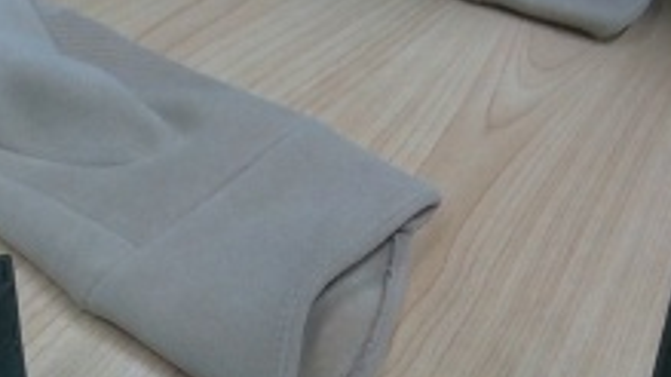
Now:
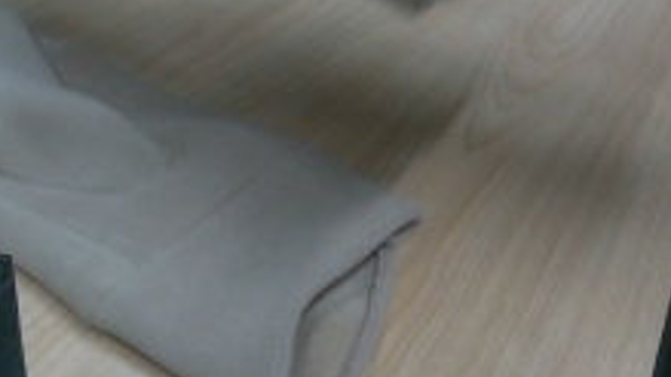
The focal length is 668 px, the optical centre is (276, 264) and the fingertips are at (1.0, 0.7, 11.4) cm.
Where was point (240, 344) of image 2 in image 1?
[245, 334]
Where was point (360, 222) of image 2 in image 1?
[375, 204]
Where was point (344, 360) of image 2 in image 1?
[357, 353]
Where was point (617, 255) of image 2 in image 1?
[647, 247]
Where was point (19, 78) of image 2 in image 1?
[14, 41]
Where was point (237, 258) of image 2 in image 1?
[244, 241]
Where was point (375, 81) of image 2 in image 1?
[390, 54]
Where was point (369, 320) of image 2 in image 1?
[383, 310]
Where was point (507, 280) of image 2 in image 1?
[529, 271]
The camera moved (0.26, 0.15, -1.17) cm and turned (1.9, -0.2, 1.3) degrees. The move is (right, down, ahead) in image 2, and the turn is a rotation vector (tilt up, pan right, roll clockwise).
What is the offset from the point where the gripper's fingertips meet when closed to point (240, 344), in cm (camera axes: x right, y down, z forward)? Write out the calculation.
In image 1: (245, 334)
Lens distortion: small
Without the rotation = (245, 334) rotated by (-1.9, 0.2, -1.3) degrees = (249, 357)
Disparity in y = 357 - 344 = 13 px
Pixels from centre = 357 - 264 = 93 px
Depth = (focal length * move down - pixels from centre * move ahead) / disparity = (668 * 0.15 - 93 * (-1.17)) / 13 = (100.2 - (-108.81)) / 13 = 209.01 / 13 = 16.1 cm
Right of the camera = (x - centre x) * depth / focal length = (240 - 276) * 16.1 / 668 = -0.9 cm
Down from the camera = (y - centre y) * depth / focal length = (344 - 264) * 16.1 / 668 = 1.9 cm
Offset = (right, down, depth) - fingertips = (-0.9, 1.9, 16.1) - (1.0, 0.7, 11.4) = (-1.9, 1.2, 4.7) cm
Is that point where the fingertips would close? no
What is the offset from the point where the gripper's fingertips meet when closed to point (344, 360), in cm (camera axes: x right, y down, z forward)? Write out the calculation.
In image 1: (357, 353)
Lens distortion: small
Without the rotation = (357, 353) rotated by (-1.9, 0.2, -1.3) degrees = (362, 374)
Disparity in x = 362 - 344 = 18 px
Pixels from centre = 362 - 276 = 86 px
Depth = (focal length * move right - pixels from centre * move ahead) / disparity = (668 * 0.26 - 86 * (-1.17)) / 18 = (173.68 - (-100.62)) / 18 = 274.3 / 18 = 15.2 cm
Right of the camera = (x - centre x) * depth / focal length = (344 - 276) * 15.2 / 668 = 1.5 cm
Down from the camera = (y - centre y) * depth / focal length = (360 - 264) * 15.2 / 668 = 2.2 cm
Offset = (right, down, depth) - fingertips = (1.5, 2.2, 15.2) - (1.0, 0.7, 11.4) = (0.5, 1.5, 3.8) cm
Is that point where the fingertips would close? no
